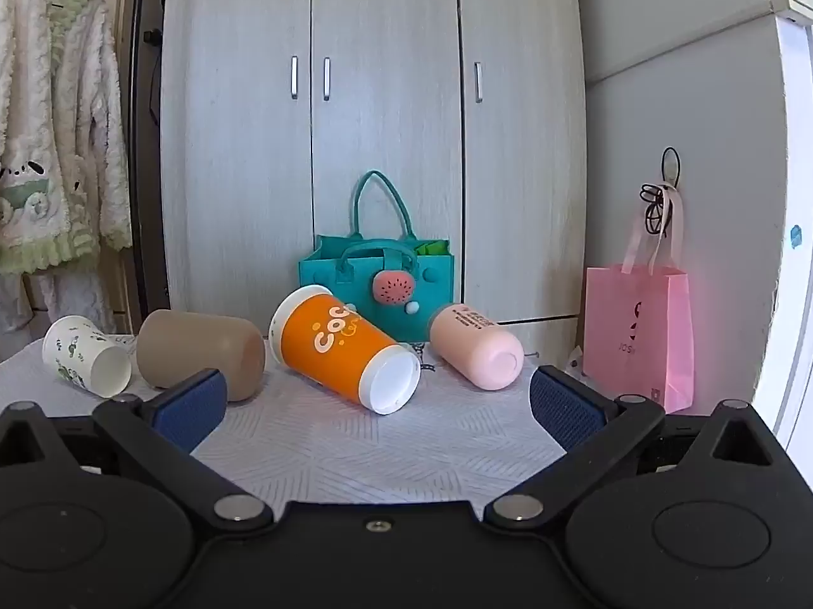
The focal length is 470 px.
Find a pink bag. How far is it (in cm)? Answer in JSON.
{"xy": [640, 339], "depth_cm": 81.8}
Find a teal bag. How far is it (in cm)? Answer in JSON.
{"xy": [344, 265], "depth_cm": 87.5}
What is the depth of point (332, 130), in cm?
102.6
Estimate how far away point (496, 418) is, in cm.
37.7
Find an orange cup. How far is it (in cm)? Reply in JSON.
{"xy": [316, 336], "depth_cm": 41.2}
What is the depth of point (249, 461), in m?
0.308
